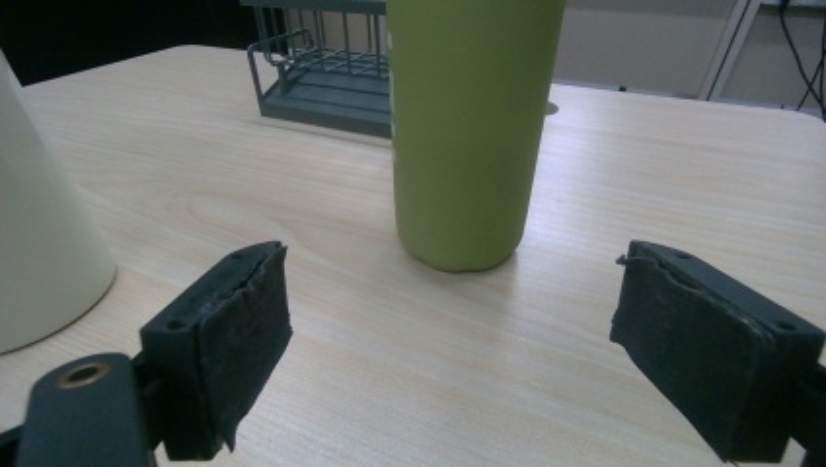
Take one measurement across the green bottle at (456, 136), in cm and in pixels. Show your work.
Real span ≈ 6.4 cm
Edge pixels: (394, 136), (540, 136)
Apparent span = 540 − 394 = 146 px
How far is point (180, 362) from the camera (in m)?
0.062
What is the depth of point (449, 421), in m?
0.155
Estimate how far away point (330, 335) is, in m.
0.187
